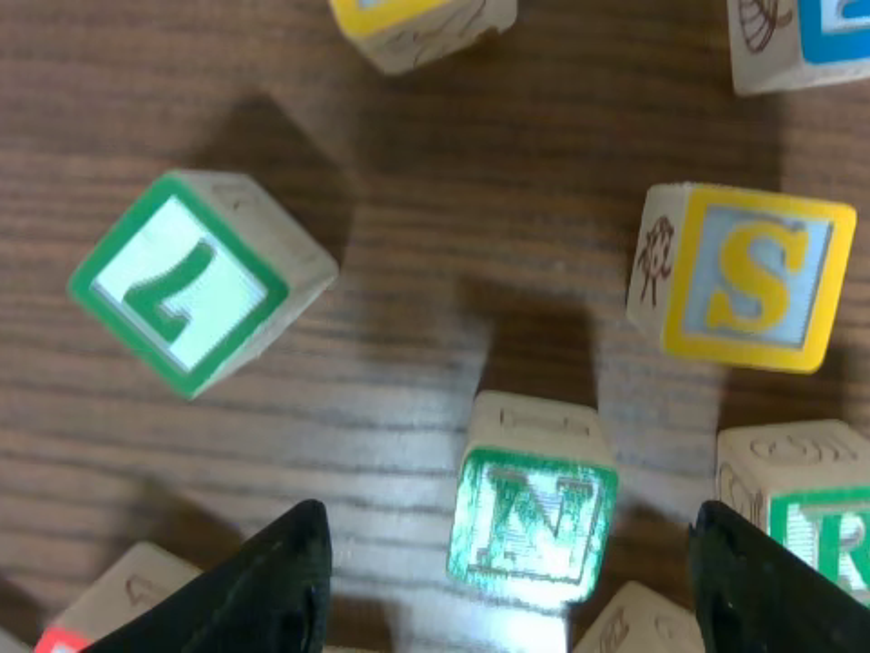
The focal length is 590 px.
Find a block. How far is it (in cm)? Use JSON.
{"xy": [203, 272], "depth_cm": 10.2}
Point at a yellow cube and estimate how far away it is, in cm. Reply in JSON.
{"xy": [405, 33], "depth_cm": 10.0}
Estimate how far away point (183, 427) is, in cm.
14.1
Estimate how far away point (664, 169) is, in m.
0.127
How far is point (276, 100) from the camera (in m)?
0.125
